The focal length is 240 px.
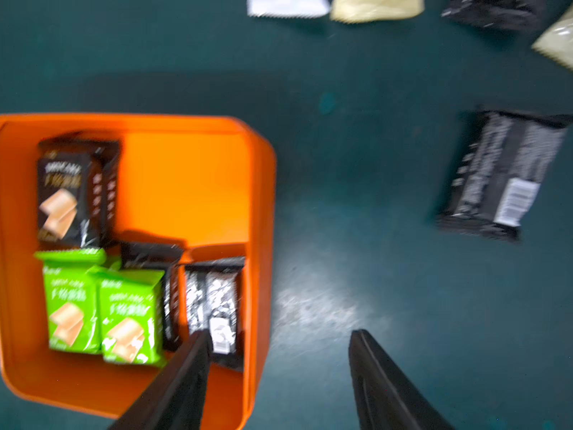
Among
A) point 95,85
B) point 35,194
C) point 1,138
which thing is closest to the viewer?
point 1,138

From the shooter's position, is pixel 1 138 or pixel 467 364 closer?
pixel 1 138

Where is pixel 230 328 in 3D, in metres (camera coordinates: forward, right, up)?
(0.183, -0.044, -0.081)

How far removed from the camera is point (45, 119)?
151 mm

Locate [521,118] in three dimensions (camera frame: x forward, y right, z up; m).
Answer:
(0.156, 0.141, 0.054)

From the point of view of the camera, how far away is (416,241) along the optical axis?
0.608ft

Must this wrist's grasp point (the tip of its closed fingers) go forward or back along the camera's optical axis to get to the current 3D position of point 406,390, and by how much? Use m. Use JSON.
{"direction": "back", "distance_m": 0.027}

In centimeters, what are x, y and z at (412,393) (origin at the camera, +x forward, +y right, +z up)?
(6.7, 3.3, -4.5)

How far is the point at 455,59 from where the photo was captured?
0.561 feet

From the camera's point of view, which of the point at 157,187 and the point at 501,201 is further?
the point at 157,187

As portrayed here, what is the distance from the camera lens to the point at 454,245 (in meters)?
0.184

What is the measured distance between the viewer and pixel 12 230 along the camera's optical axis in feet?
0.540

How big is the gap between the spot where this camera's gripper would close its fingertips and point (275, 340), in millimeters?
118

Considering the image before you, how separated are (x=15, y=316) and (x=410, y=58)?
0.343 m

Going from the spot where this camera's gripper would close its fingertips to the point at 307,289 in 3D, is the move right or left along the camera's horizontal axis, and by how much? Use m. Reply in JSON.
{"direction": "right", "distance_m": 0.023}

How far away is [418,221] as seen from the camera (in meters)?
0.183

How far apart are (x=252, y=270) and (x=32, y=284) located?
0.187 m

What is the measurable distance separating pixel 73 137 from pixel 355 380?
0.250m

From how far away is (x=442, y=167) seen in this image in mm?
178

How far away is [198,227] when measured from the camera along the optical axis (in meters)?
0.198

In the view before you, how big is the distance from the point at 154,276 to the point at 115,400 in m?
0.082

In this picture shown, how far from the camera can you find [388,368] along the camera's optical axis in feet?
0.249

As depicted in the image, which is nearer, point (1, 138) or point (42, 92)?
point (1, 138)

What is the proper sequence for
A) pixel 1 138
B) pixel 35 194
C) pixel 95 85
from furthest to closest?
pixel 95 85, pixel 35 194, pixel 1 138

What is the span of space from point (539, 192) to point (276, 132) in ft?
0.608

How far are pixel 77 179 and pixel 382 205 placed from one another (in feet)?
0.756

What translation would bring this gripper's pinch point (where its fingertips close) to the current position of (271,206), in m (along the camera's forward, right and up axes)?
(0.091, -0.006, 0.055)
